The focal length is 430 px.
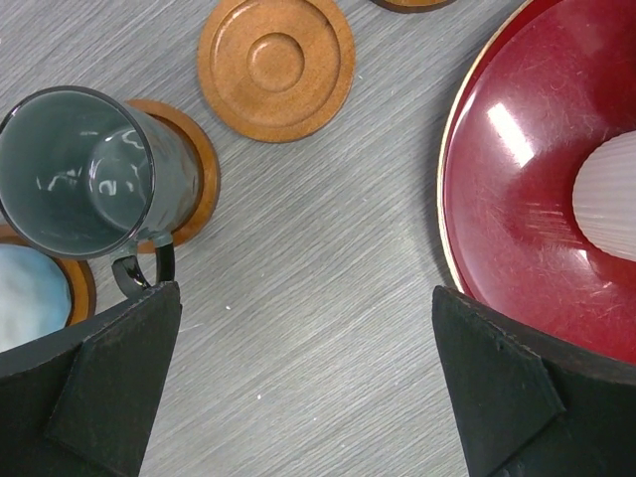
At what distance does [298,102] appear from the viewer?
0.973 ft

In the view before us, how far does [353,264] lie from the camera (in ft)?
1.03

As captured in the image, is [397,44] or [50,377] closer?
[50,377]

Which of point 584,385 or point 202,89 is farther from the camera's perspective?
point 202,89

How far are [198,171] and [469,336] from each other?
0.23 m

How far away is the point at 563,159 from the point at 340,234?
0.16 meters

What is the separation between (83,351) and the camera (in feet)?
0.28

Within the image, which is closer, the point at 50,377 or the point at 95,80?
the point at 50,377

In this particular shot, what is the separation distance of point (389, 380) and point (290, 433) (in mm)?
87

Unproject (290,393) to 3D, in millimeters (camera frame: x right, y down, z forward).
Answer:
(-21, 118, 325)

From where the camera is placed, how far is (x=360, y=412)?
0.32 meters

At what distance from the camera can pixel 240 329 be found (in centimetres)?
32.2

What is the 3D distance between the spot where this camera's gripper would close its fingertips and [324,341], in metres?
0.18

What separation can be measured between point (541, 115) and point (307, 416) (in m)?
0.27

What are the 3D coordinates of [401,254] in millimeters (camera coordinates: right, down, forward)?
(60, 12, 311)

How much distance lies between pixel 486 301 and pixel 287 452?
18.9 cm

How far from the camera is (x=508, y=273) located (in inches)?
11.97

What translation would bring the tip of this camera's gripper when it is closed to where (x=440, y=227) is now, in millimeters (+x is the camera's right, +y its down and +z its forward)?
(85, -26, 133)

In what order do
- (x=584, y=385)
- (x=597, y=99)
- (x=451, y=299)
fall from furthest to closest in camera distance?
(x=597, y=99) → (x=451, y=299) → (x=584, y=385)

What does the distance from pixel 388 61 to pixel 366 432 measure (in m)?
0.27

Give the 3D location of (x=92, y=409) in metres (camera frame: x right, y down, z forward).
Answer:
(-0.048, 0.037, 0.090)

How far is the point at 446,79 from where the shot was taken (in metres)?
0.30

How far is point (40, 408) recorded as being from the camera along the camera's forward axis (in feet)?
0.24

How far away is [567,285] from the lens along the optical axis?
0.30 meters

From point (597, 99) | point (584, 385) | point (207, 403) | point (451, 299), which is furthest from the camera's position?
point (207, 403)

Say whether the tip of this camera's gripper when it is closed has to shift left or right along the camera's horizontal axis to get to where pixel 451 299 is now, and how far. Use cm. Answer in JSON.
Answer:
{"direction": "right", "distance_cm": 4.5}

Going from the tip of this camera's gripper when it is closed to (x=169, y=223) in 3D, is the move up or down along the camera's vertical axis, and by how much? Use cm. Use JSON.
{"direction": "up", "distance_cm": 2.8}
